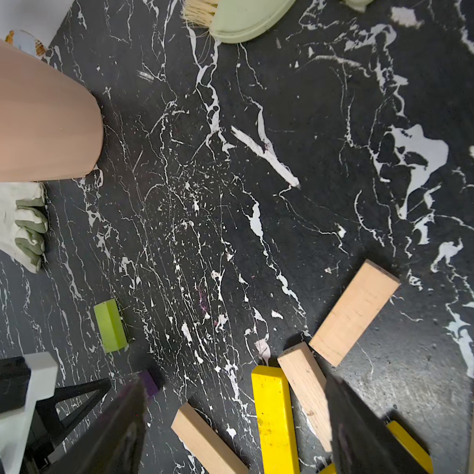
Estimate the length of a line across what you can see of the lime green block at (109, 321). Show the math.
Real size ≈ 6.0 cm
Edge pixels: (105, 301), (117, 350)
Size in pixels = √((117 − 105)² + (350 − 301)²) = 50 px
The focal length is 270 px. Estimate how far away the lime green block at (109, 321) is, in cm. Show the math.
Distance from the camera = focal length × real size / size in pixels = 270 × 6.0 / 50 = 32.4 cm
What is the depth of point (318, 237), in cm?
21.0
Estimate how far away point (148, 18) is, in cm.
28.0
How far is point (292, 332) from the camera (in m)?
0.230
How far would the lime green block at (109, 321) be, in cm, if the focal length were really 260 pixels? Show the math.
Distance from the camera = focal length × real size / size in pixels = 260 × 6.0 / 50 = 31.2 cm
